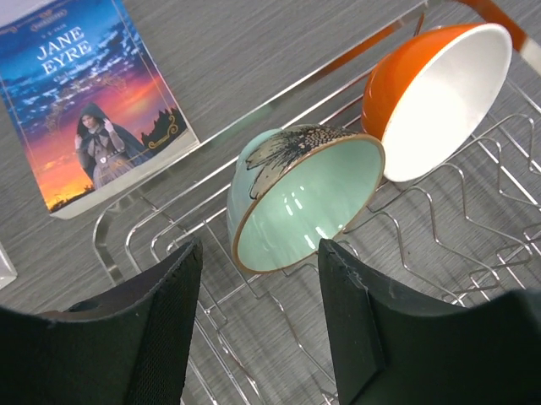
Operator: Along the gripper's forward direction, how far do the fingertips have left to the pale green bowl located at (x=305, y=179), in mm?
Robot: That'd be 86 mm.
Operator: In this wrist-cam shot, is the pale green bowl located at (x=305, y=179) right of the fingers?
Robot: yes
